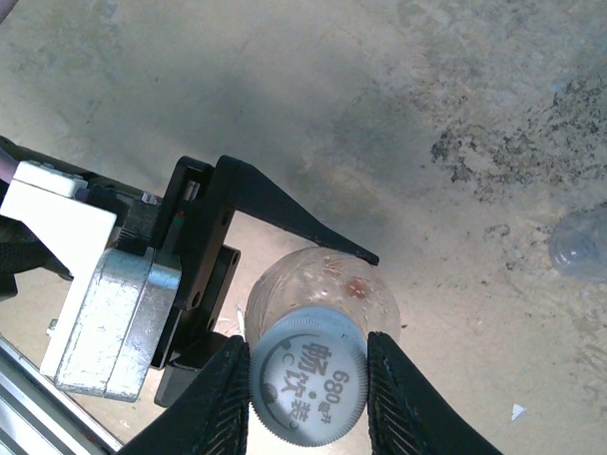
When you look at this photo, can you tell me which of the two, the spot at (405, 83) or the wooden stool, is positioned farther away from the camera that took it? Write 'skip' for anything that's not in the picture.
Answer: skip
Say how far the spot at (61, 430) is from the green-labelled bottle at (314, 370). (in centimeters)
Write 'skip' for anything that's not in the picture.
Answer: skip
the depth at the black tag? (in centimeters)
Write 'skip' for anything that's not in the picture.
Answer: skip
